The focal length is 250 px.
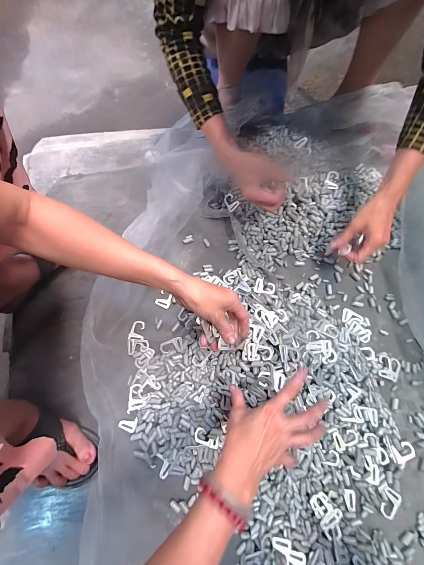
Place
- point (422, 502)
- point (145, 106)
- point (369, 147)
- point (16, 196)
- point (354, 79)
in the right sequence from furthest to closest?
point (145, 106)
point (369, 147)
point (354, 79)
point (422, 502)
point (16, 196)

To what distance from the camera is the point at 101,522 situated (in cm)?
40.1

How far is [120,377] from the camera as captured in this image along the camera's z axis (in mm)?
457

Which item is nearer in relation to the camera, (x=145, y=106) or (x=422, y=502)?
(x=422, y=502)

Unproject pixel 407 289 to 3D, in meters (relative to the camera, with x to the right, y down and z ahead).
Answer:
(0.411, 0.015, 0.522)

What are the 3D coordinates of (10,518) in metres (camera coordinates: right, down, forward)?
(-0.327, 0.383, 0.403)

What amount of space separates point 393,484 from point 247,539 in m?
0.255

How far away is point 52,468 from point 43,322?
0.824 ft

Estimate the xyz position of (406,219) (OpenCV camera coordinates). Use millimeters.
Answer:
(438, -143, 560)

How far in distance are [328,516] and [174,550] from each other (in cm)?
30.2

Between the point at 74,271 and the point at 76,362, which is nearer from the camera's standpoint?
the point at 76,362

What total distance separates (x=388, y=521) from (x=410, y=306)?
37.4 centimetres

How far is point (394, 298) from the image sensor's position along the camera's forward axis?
51.7 cm

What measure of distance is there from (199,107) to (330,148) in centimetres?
34.8

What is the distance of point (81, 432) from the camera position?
1.395 ft

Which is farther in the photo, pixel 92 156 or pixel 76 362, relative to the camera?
pixel 92 156

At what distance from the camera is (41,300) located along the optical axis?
0.505 m

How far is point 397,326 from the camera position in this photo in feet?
1.650

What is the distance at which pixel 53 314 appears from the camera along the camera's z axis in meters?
0.499

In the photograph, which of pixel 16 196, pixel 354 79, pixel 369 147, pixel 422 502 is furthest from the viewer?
pixel 369 147

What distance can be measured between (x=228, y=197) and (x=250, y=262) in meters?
0.165

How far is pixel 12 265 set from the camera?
0.435 m

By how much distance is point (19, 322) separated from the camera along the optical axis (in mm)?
491
